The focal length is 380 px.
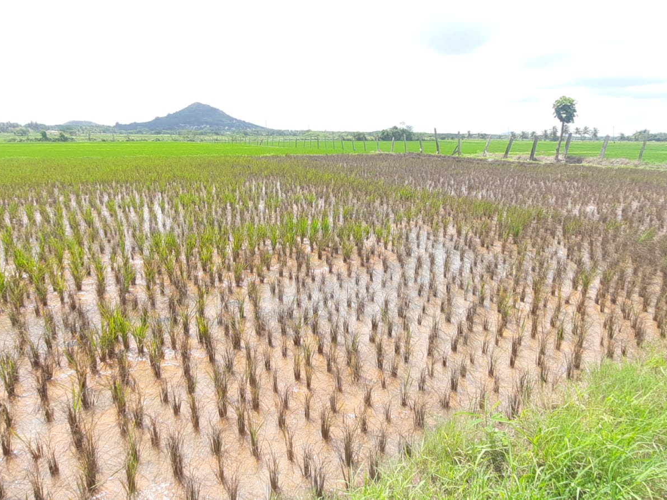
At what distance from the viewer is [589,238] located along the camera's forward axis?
6.86m

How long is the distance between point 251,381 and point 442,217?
6706mm

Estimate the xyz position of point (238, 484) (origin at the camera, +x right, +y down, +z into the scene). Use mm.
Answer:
(-522, 1317, 2227)

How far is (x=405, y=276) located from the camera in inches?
210

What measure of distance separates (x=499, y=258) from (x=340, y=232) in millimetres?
2784

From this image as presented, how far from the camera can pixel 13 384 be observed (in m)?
3.13

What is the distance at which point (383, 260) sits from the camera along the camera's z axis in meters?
6.16

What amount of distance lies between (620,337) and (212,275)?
4.87 meters

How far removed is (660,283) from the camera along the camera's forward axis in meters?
4.95

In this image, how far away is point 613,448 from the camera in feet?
5.97

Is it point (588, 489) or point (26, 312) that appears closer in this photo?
point (588, 489)

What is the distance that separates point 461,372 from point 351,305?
175cm

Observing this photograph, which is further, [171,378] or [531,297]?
[531,297]

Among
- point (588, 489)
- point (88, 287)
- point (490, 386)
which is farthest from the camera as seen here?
point (88, 287)

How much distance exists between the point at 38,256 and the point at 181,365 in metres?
3.63

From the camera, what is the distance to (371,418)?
9.06ft

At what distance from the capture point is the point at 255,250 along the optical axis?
6419 millimetres

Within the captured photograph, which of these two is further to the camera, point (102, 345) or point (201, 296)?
point (201, 296)

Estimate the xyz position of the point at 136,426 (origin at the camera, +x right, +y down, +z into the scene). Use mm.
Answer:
(-1292, 1175, 2707)

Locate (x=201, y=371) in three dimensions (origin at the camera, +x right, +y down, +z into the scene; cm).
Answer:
(-109, 102, 337)

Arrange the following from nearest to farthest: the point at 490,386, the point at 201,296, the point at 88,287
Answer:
the point at 490,386 < the point at 201,296 < the point at 88,287

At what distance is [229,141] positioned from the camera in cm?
6621

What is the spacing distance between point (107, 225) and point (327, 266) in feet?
15.0
